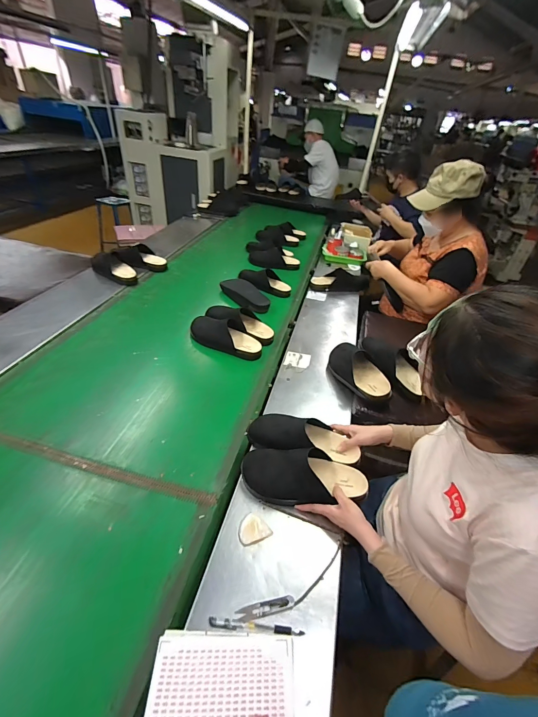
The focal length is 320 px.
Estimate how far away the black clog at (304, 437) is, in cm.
79.4
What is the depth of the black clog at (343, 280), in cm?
158.0
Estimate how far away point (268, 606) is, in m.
0.56
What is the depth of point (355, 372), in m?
0.95
